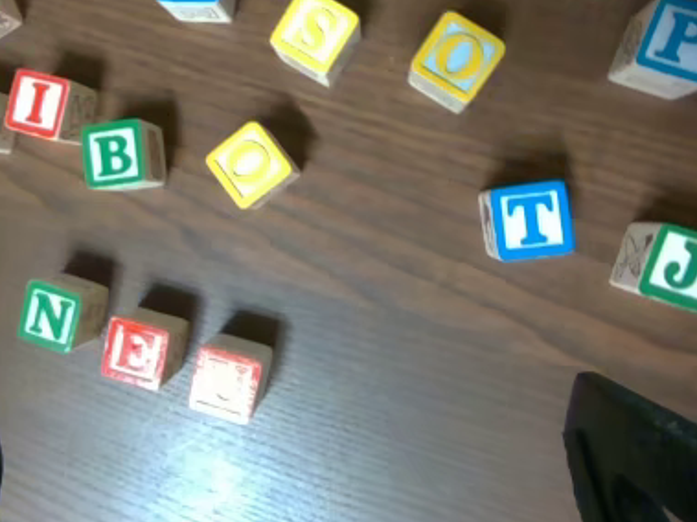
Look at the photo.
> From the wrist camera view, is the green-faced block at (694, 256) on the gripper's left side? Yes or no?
No
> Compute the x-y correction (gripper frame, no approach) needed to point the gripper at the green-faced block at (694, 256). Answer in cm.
Right 16.9 cm, then down 3.8 cm
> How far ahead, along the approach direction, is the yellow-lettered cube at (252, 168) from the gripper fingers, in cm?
18.3 cm
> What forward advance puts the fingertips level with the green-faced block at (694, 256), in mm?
137 mm
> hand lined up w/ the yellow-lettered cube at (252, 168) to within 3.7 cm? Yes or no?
Yes
